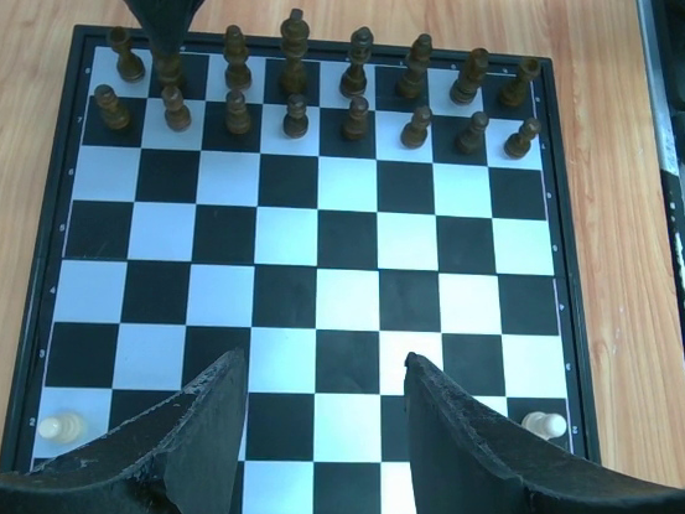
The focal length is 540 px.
Q1. Which is closest to the pincers, the small dark brown pawn at (114, 112) or the board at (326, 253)?
a: the small dark brown pawn
b: the board
A1. b

